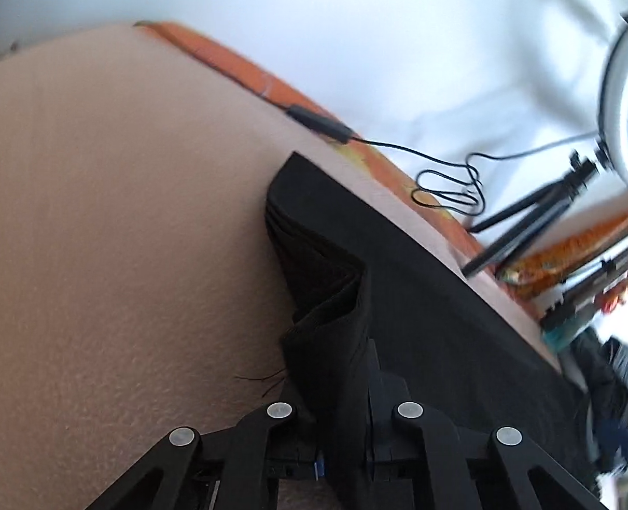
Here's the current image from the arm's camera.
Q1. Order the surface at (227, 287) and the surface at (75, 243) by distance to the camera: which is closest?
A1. The surface at (75, 243)

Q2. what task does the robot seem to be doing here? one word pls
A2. folding

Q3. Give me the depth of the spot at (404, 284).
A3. 20.8 centimetres

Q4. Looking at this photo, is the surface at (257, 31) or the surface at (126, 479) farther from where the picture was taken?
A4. The surface at (257, 31)

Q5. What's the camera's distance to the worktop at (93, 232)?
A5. 11.1 centimetres

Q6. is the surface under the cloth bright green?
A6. No, it's a tan or brownish colour.

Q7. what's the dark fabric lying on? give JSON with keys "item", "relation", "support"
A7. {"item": "dark fabric", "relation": "on", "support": "tan surface"}

